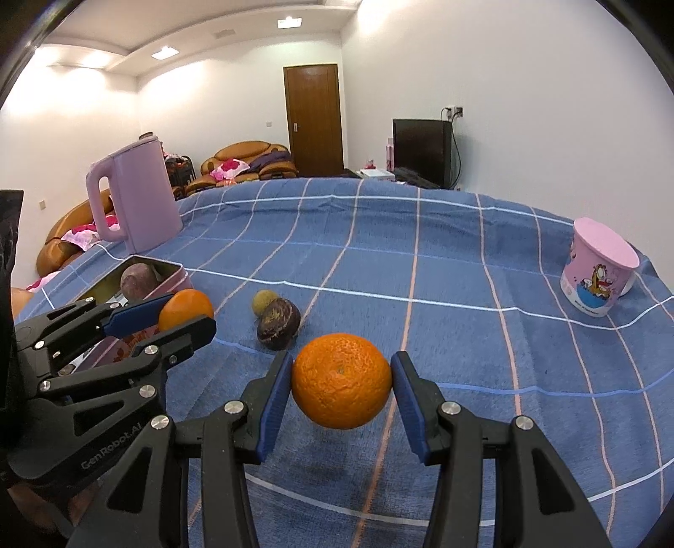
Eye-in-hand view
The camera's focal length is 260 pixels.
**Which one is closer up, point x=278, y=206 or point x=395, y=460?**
point x=395, y=460

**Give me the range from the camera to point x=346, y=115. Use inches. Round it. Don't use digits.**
one hundred thirty-eight inches

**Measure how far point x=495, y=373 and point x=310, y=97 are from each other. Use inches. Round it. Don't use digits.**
one hundred seventy-six inches

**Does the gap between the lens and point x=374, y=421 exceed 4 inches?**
yes

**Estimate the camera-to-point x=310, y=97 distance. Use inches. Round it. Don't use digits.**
one hundred twenty-nine inches

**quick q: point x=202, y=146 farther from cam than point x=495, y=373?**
yes

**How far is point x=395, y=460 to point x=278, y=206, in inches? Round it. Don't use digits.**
fifteen inches

